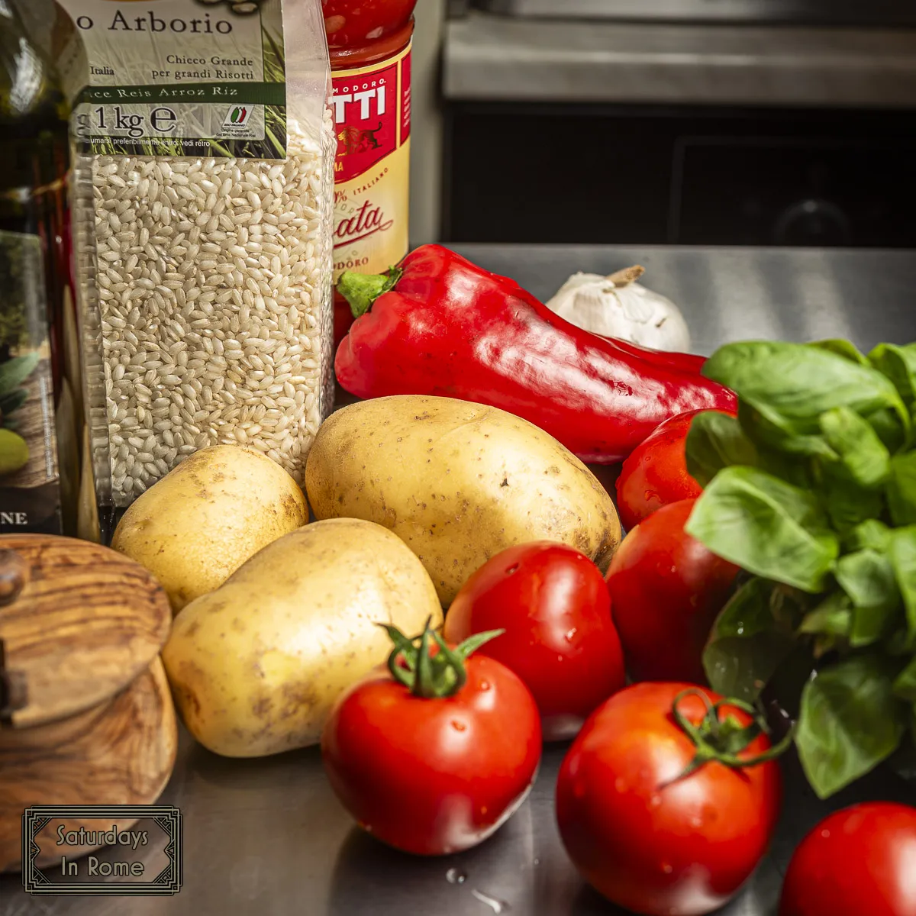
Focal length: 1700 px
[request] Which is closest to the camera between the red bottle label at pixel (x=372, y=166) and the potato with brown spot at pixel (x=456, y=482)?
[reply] the potato with brown spot
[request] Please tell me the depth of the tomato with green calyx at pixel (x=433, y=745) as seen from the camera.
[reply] 50.7 cm
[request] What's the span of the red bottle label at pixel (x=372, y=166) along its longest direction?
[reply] 9.2 cm
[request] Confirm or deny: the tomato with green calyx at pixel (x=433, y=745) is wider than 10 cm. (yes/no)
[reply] no
